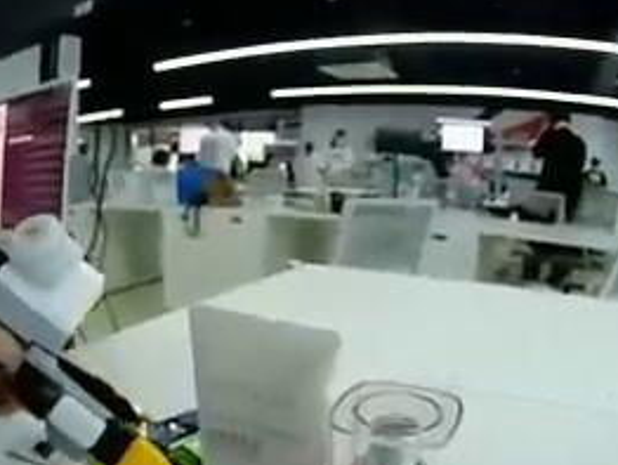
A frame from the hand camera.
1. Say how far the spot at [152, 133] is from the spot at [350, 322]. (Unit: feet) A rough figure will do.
16
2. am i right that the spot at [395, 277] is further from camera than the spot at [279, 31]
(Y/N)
N
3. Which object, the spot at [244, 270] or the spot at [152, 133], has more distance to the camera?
spot at [152, 133]
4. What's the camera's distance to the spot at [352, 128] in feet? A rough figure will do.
18
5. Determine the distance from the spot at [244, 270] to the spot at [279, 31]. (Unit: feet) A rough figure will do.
10
